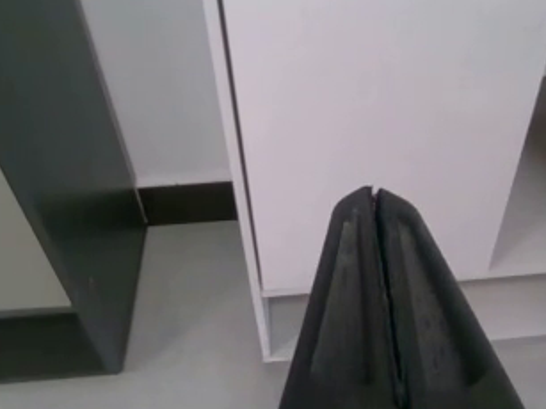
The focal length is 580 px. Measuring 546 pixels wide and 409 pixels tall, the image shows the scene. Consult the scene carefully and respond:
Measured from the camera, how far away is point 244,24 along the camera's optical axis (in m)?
0.411

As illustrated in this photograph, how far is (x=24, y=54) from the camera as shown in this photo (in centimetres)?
53.9

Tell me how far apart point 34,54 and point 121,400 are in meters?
0.395

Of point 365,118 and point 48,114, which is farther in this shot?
point 48,114

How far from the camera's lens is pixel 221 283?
0.816 meters

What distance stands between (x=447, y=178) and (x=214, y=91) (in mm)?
352

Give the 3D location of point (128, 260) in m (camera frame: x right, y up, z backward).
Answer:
(-0.188, -0.074, -0.791)

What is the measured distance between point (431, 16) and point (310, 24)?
0.086 meters

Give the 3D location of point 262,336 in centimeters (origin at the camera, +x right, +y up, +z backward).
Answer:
(-1.2, -15.2, -67.3)

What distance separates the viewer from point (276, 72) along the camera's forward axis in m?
0.437

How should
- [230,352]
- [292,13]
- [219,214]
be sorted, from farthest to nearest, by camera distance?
[219,214] → [230,352] → [292,13]

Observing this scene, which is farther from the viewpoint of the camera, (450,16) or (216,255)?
(216,255)

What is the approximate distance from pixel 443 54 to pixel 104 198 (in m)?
0.441

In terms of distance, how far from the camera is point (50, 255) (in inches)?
22.31

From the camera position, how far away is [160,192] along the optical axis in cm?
87.2

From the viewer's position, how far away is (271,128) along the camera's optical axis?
18.53 inches

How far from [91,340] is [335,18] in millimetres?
443

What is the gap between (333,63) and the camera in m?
0.434

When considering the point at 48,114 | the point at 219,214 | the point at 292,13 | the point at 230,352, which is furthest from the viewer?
the point at 219,214

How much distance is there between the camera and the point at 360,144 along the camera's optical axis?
1.599 ft

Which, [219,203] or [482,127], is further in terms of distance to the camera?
[219,203]

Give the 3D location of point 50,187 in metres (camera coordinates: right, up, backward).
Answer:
(-0.205, 0.015, -0.569)

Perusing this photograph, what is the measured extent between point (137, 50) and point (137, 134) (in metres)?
0.124
